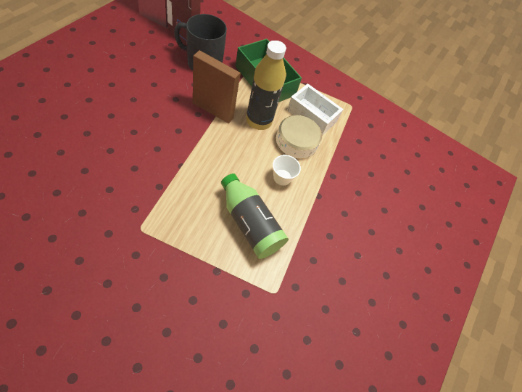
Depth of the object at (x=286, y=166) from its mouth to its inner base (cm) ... 3.4
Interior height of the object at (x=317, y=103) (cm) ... 3.3
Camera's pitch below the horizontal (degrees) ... 58
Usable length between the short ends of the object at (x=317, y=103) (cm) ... 8.0
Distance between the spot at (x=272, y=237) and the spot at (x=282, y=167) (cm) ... 17.3
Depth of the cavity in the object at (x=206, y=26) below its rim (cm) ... 8.6
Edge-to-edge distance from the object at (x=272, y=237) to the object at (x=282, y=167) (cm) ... 5.1
